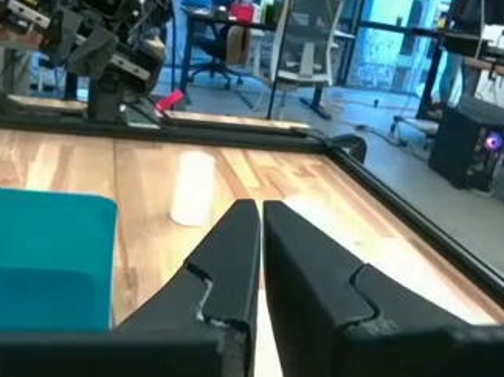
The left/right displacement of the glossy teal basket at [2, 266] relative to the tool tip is 19 cm left.
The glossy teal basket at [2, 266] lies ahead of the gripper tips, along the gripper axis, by 25 cm.
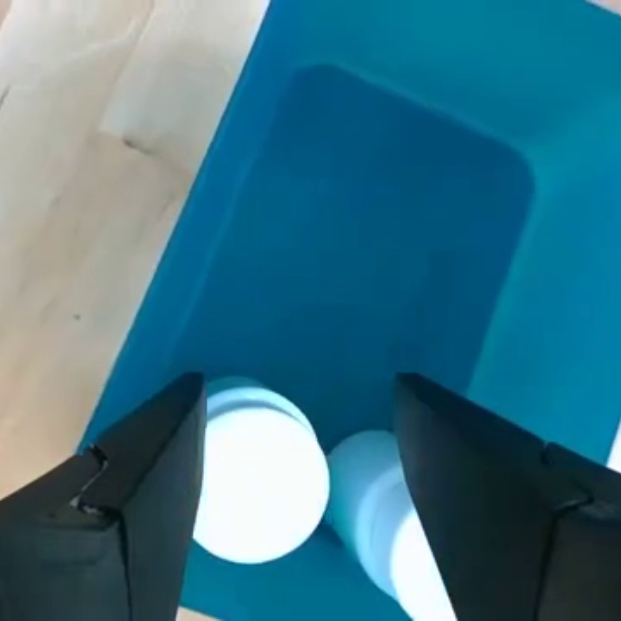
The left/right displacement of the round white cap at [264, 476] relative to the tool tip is 1 cm left.
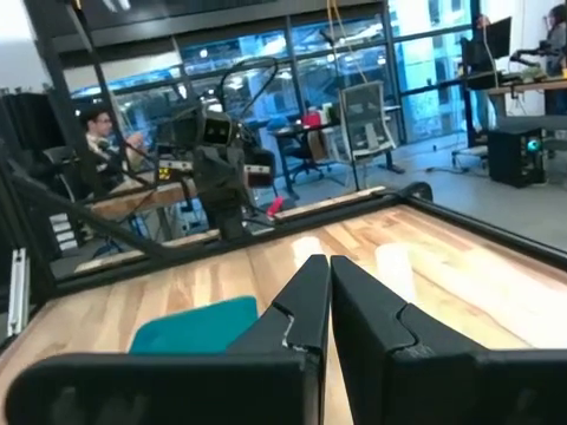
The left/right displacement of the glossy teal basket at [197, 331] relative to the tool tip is 12 cm left.
